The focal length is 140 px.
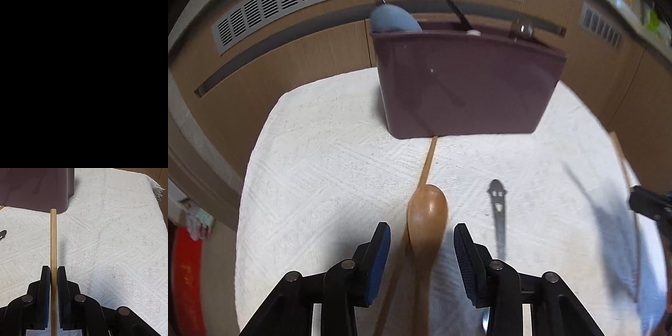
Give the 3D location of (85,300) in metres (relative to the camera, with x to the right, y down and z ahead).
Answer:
(0.002, 0.027, 0.078)

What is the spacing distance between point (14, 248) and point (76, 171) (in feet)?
0.840

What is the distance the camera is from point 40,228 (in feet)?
0.724

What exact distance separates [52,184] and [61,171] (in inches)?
1.06

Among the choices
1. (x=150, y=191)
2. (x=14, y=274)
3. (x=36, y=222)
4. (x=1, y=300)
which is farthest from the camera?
(x=150, y=191)

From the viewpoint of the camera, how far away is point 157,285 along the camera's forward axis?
176mm

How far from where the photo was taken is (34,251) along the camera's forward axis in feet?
0.646

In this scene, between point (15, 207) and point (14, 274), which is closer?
point (14, 274)

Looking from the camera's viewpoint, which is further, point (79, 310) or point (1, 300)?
point (1, 300)

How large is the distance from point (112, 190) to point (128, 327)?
28.0 centimetres

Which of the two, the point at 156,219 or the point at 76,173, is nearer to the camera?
the point at 156,219

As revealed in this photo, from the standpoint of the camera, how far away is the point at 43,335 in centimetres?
13.7

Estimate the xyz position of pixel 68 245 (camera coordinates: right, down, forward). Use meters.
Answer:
(-0.022, -0.009, 0.204)

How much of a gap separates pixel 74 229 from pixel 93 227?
0.030 m

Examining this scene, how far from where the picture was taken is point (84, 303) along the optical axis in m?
0.075

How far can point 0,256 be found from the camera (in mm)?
188

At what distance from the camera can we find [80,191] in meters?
0.278

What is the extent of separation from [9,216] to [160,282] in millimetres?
273

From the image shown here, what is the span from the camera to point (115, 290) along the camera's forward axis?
0.172 m

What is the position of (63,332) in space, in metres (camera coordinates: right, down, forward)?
(-0.018, 0.090, 0.141)

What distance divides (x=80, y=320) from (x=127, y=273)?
0.128 metres

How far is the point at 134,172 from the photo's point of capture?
343 millimetres

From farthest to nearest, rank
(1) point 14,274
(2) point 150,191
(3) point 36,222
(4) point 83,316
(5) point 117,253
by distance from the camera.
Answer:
1. (2) point 150,191
2. (3) point 36,222
3. (5) point 117,253
4. (1) point 14,274
5. (4) point 83,316
